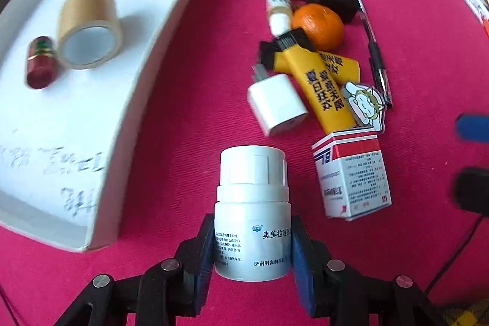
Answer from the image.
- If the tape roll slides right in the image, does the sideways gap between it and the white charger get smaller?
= yes
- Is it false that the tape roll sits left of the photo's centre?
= no
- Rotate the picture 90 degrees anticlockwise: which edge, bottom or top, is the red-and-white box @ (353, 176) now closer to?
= top
